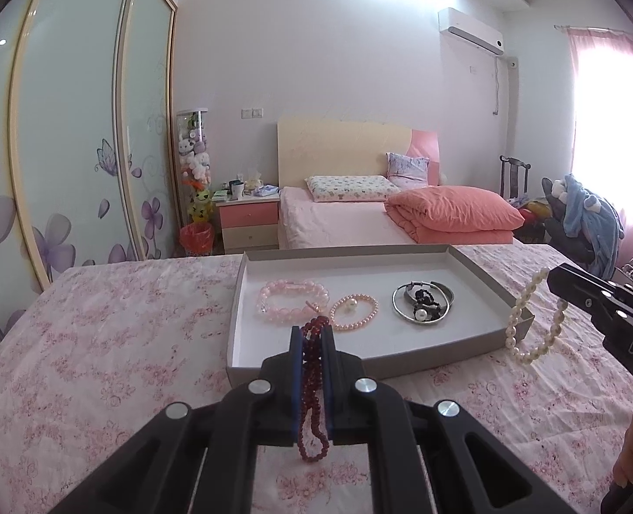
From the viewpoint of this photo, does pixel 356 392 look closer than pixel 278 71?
Yes

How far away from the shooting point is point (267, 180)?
216.0 centimetres

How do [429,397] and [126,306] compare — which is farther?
[126,306]

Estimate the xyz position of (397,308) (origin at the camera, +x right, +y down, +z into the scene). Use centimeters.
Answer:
(9.5, 6.1, 30.4)

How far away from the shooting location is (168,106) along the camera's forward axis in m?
1.66

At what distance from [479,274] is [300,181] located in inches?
76.52

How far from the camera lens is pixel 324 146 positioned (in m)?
2.06

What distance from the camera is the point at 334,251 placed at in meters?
0.38

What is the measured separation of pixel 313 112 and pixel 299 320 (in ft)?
6.96

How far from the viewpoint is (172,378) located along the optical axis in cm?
20.0

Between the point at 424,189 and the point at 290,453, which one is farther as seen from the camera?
the point at 424,189

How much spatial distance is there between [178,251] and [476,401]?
2219 millimetres

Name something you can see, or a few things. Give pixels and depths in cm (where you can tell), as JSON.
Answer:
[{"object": "pale pink bead bracelet", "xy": [292, 298]}, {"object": "folded orange quilt", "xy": [457, 214], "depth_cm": 115.3}, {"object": "bedspread", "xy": [93, 376], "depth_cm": 17.8}, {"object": "dark red bead strand", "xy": [311, 390]}, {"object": "grey shallow tray", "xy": [242, 315]}, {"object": "cluttered chair", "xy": [575, 214]}]

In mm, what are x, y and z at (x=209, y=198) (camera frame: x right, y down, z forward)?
(-816, -454, 1917)

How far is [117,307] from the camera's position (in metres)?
0.28

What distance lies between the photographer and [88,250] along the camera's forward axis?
2.786 ft

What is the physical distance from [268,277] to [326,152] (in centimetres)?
194.4

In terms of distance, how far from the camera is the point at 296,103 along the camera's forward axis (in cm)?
193.3
